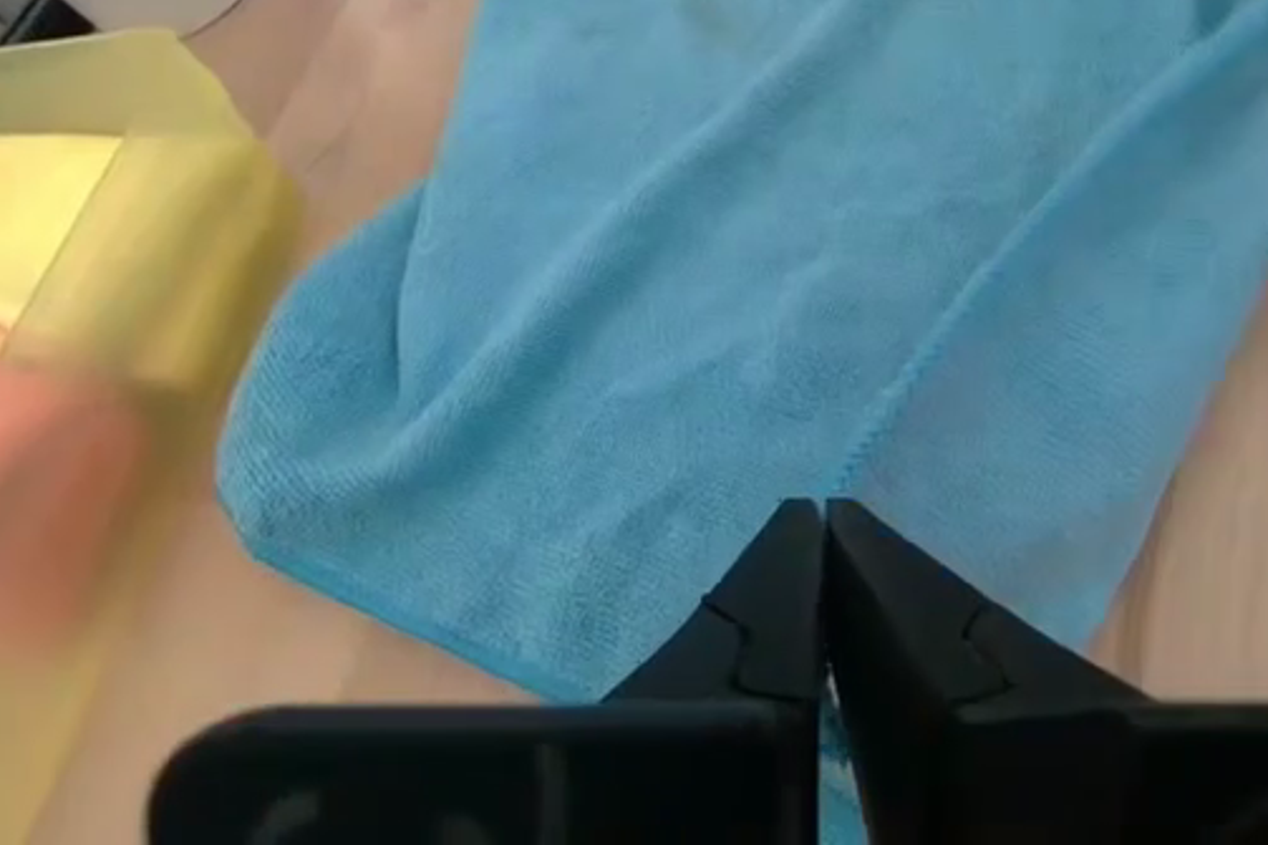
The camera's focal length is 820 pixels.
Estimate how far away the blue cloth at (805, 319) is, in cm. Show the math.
True size ≈ 26.0 cm
Opposite edges: (276, 319), (1246, 319)
Apparent size = 1246 - 276 = 970 px
Distance from the camera = focal length · true size / apparent size = 820 · 26.0 / 970 = 22.0 cm
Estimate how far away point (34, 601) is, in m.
0.23
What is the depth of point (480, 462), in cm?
22.6
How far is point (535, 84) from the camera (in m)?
0.28
